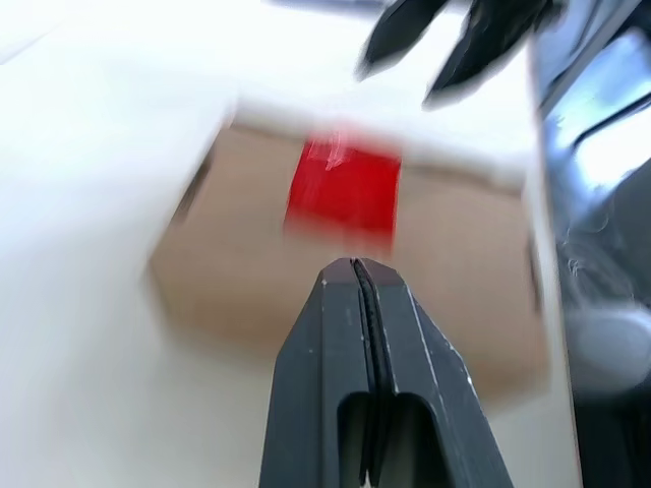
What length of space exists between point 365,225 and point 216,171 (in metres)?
0.066

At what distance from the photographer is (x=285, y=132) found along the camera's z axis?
186 mm

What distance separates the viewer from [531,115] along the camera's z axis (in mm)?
339

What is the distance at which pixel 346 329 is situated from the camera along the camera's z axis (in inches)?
2.50

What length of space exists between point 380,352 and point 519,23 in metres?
0.192

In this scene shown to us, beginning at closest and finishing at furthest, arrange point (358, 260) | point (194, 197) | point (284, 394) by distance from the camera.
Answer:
1. point (284, 394)
2. point (358, 260)
3. point (194, 197)

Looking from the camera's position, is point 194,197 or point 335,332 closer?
point 335,332

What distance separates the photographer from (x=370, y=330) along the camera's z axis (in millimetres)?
65

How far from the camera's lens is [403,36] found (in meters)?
0.212

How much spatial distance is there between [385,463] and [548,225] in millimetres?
266

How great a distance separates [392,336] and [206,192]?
4.65 inches

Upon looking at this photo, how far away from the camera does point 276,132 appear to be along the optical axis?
0.609 ft

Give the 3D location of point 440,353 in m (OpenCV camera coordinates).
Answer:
(0.018, 0.017, 0.062)

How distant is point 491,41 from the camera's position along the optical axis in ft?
0.616

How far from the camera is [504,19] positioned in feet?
0.609

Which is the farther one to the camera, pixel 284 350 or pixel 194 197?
pixel 194 197

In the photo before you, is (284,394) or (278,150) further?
(278,150)

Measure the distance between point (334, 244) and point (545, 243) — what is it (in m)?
0.184

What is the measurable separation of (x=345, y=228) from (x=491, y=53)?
0.379ft

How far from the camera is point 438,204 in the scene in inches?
6.91

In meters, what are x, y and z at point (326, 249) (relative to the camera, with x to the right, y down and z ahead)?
(0.000, 0.002, 0.152)

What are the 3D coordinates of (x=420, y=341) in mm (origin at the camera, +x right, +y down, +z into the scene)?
(15, 15, 63)

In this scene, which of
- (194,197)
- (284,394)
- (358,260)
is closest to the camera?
(284,394)
